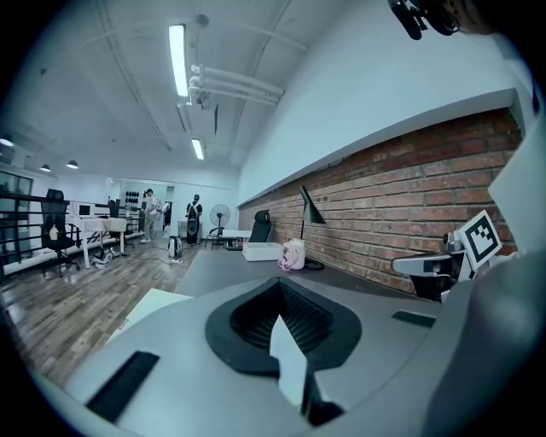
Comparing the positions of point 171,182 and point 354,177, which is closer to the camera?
point 354,177

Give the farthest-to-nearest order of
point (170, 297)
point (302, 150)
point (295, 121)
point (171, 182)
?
point (171, 182)
point (295, 121)
point (302, 150)
point (170, 297)

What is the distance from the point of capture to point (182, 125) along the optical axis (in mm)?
2010

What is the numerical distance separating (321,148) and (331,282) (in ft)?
2.539

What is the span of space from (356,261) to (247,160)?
350.4cm

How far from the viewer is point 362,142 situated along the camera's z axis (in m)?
0.505

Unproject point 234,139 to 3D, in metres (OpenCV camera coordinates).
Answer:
(-1.115, -2.132, 3.156)

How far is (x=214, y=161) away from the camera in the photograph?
4251 millimetres

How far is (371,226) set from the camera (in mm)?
556

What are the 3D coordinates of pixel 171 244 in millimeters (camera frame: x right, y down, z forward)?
(-2342, 629, 2456)

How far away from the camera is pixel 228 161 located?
175.33 inches

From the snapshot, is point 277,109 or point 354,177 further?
point 277,109

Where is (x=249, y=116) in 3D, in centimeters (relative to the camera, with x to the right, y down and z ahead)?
(-52.9, -210.8, 228.1)

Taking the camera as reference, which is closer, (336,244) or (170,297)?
(170,297)

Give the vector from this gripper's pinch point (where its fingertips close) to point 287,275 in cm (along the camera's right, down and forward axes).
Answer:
(5.3, 23.6, 49.7)

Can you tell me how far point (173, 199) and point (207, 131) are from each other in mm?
2735

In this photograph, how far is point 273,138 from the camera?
160.7 cm

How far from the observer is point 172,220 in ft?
12.246

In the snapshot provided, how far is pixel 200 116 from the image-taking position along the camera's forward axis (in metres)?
1.856

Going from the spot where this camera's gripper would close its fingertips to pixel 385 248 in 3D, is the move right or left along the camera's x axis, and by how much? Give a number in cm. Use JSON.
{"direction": "right", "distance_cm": 49.7}

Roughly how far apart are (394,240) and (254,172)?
2360 millimetres

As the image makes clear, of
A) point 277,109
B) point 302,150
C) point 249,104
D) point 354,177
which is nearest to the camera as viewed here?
point 354,177

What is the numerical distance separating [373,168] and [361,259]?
481mm

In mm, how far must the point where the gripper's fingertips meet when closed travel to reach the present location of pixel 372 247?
641

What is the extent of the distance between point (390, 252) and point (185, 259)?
11.179 feet

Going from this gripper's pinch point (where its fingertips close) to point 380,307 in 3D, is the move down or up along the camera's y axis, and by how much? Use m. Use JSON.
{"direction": "down", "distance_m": 0.221}

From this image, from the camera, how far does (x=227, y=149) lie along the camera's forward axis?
369.8 centimetres
